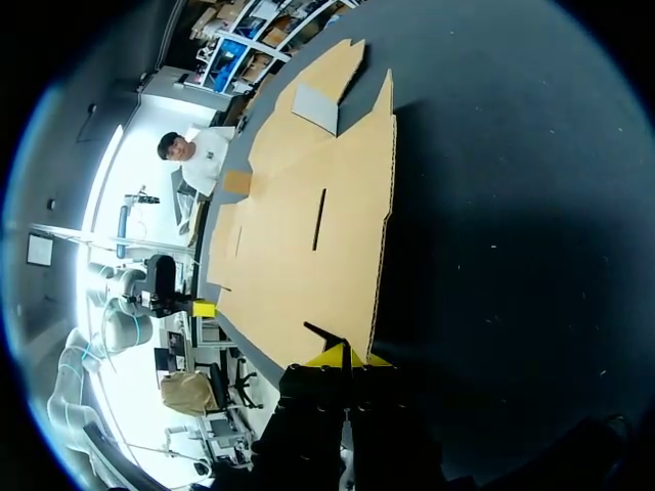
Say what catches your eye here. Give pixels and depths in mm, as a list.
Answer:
- flat box (296, 214): 170 mm

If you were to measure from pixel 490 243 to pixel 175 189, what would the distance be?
11.051 ft

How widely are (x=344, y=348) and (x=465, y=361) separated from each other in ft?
0.182

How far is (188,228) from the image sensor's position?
2392 millimetres

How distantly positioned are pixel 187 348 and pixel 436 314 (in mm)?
2789

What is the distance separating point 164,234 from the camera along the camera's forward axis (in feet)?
7.212

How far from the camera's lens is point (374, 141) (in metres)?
0.116

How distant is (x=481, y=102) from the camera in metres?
0.069

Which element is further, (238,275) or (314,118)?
(238,275)

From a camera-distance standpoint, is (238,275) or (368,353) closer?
(368,353)

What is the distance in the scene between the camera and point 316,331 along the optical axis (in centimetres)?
12.0

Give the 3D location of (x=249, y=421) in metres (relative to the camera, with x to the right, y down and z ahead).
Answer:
(-1.295, 2.191, 2.140)

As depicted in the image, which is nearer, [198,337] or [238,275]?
[238,275]

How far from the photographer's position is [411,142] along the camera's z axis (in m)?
0.099

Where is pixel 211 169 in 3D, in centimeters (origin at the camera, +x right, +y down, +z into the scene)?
(-96.7, -68.0, 125.1)

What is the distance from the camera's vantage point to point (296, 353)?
0.435 ft

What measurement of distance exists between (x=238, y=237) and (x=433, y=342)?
283 millimetres

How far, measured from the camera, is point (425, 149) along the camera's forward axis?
0.093 metres
